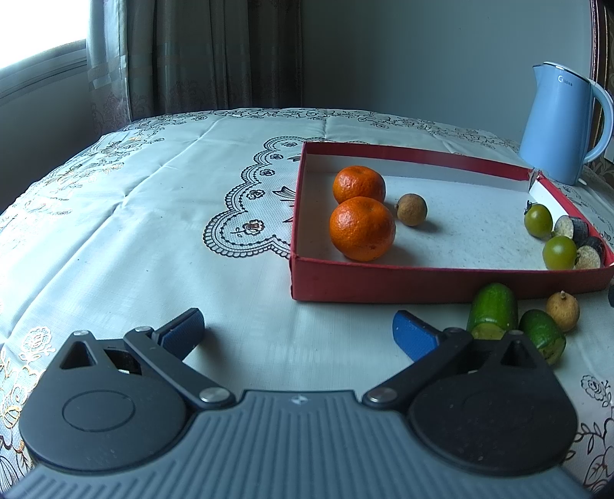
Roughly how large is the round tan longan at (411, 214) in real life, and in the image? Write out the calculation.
Physical size ~ 2.7 cm
Edge pixels: (411, 193), (411, 227)
Size in pixels = 227 - 193 = 34 px
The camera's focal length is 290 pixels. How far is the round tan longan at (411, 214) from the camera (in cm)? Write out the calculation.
Depth = focal length * physical size / size in pixels = 290 * 2.7 / 34 = 23.0 cm
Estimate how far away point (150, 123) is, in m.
0.538
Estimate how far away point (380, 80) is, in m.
1.031
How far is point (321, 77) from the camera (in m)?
1.136
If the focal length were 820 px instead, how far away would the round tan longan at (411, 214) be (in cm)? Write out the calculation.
Depth = focal length * physical size / size in pixels = 820 * 2.7 / 34 = 65.1 cm
